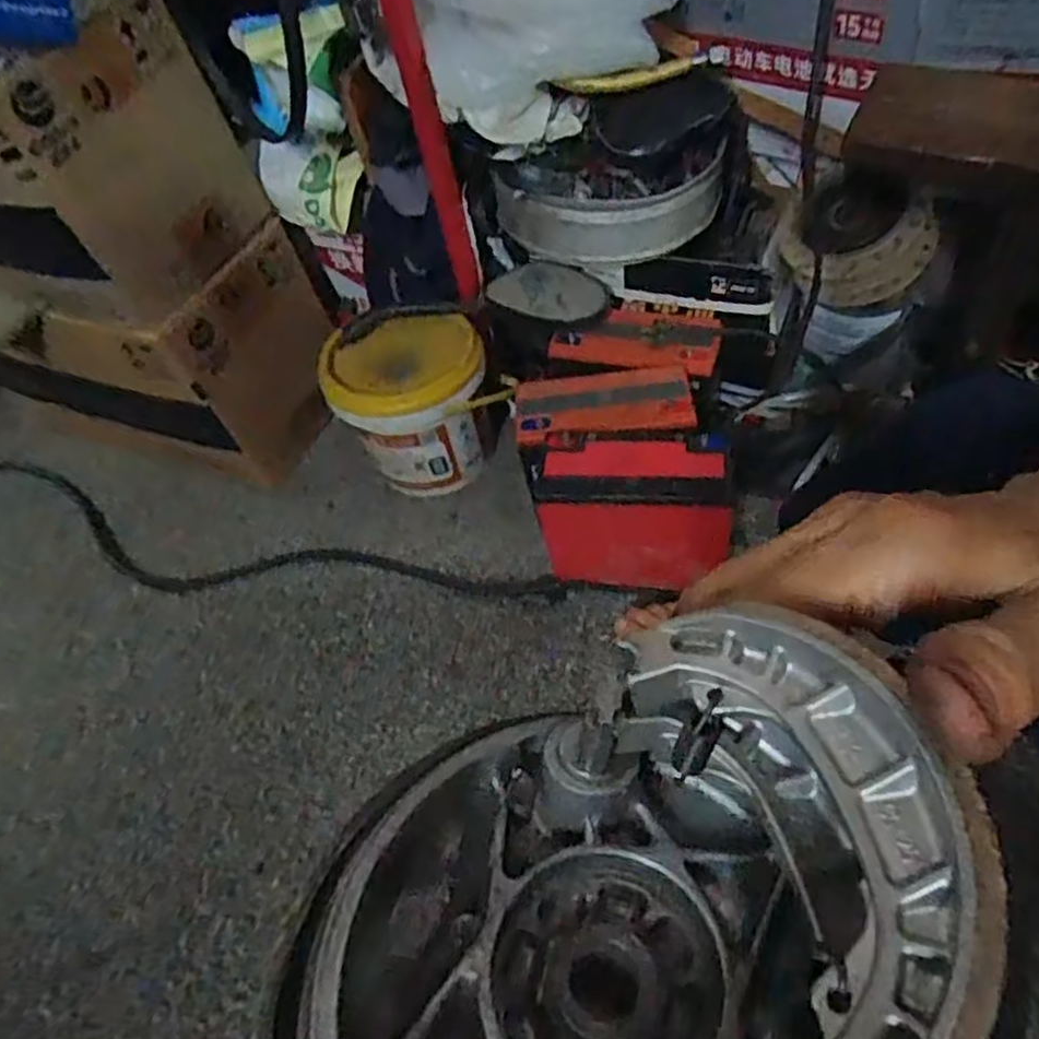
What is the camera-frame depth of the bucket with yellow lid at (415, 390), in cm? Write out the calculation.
Opposite edges: (408, 308), (408, 496)
Actual span parallel to the image plane ≈ 21.3 cm
Span in the image = 496 - 308 = 188 px
Focal length ≈ 760 px
Depth = focal length * actual span / span in the image = 760 * 21.3 / 188 = 86.1 cm
